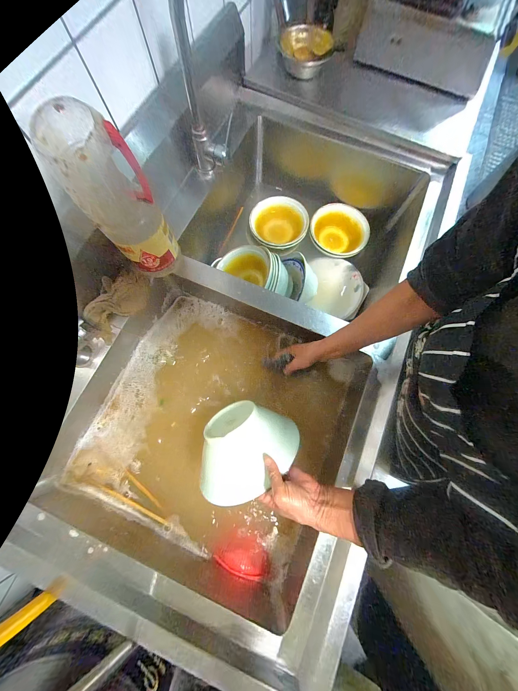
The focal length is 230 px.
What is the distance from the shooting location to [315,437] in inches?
20.63

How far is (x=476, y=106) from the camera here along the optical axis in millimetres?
617

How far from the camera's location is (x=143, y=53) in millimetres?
409

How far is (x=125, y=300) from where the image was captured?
46.4 cm

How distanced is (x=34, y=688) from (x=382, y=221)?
142.7 cm

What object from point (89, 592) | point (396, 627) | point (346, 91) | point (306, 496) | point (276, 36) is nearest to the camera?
point (306, 496)

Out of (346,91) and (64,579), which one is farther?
(346,91)

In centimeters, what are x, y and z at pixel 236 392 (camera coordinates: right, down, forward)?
(-5.5, 11.4, 55.4)

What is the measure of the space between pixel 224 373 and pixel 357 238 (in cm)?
65.8

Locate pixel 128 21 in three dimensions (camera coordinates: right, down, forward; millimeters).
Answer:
(-212, -526, 369)

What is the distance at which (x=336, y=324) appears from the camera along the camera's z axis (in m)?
0.485

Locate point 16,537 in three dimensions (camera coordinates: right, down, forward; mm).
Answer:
(-396, 315, 372)

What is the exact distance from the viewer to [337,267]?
0.774 metres

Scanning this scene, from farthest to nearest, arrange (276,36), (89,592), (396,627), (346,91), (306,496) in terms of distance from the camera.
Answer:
(346,91), (276,36), (396,627), (89,592), (306,496)

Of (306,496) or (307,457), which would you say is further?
(307,457)

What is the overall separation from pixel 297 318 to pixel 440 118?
717 millimetres

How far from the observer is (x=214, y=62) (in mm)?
565

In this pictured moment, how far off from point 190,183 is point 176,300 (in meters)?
0.315

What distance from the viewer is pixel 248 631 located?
365 millimetres

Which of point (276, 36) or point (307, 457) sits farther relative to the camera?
point (276, 36)

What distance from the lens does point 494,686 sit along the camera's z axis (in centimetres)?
30.9

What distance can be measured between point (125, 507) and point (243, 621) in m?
0.304

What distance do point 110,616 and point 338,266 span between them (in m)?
0.948
